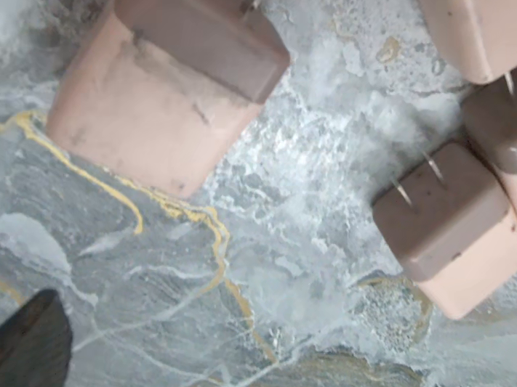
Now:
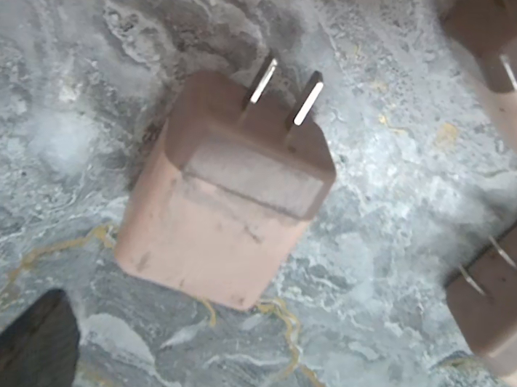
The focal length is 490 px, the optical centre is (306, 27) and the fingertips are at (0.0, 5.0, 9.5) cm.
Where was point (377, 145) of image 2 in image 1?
[324, 52]
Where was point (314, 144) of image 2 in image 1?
[269, 32]
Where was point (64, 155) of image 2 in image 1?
out of view
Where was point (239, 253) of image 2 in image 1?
[184, 134]
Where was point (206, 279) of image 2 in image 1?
[144, 161]
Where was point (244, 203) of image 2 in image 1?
[196, 77]
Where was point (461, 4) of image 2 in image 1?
out of view
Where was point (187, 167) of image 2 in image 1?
[139, 29]
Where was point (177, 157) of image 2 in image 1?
[130, 18]
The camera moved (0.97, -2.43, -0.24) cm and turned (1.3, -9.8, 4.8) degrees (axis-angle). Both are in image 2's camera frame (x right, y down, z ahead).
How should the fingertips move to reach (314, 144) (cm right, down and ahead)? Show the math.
Match in image 1: (269, 32)
Lens distortion: small
Without the rotation = (269, 32) rotated by (-1.3, 9.8, -4.8) degrees = (354, 43)
Shift in y = 43 - 144 = -101 px
Pixels from centre = 43 - 27 = 16 px
Depth = (focal length * move down - pixels from centre * move ahead) / shift = (490 * (-2.43) - 16 * (-0.24)) / (-101) = (-1190.7 - (-3.84)) / (-101) = -1186.86 / (-101) = 11.8 cm
Right of the camera: about 0.2 cm
Down from the camera: about 2.6 cm
Offset = (right, down, depth) - fingertips = (0.2, 2.6, 11.8) - (0.0, 5.0, 9.5) = (0.2, -2.4, 2.3) cm
Between the fingers? no
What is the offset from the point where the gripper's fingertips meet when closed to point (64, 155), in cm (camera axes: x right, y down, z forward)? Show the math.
Match in image 1: out of view, so can't triangulate
Depth: about 13.1 cm
Right of the camera: about -6.5 cm
Down from the camera: about 3.2 cm
Offset = (right, down, depth) - fingertips = (-6.5, 3.2, 13.1) - (0.0, 5.0, 9.5) = (-6.5, -1.8, 3.6) cm
Between the fingers? no
